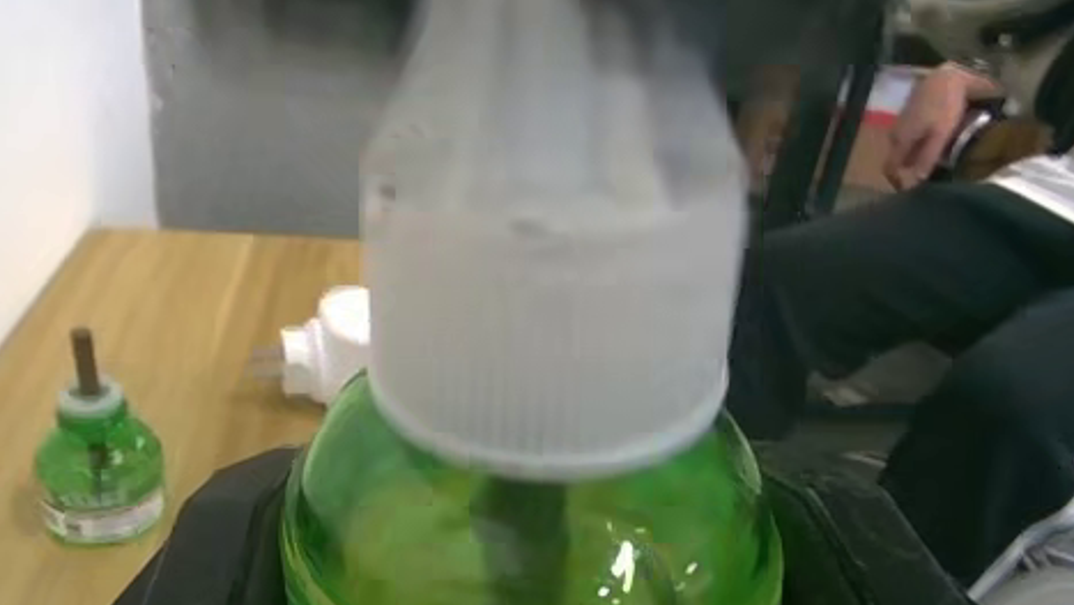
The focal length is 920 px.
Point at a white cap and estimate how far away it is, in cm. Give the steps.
Pixel: (566, 343)
Edges: (364, 180), (743, 226)
Apparent span = sqrt((743 - 364)^2 + (226 - 180)^2) = 382 px
Actual span: about 2.5 cm
Depth = focal length * actual span / apparent span = 920 * 2.5 / 382 = 6.0 cm
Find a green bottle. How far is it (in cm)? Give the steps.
Pixel: (97, 465)
Edges: (90, 336), (104, 544)
Apparent span = sqrt((104 - 90)^2 + (544 - 336)^2) = 208 px
Actual span: about 7.7 cm
Depth = focal length * actual span / apparent span = 920 * 7.7 / 208 = 34.1 cm
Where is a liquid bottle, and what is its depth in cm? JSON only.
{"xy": [495, 498], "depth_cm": 6.3}
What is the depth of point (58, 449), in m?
0.332
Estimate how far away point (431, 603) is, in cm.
6.4
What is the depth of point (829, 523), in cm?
7.2
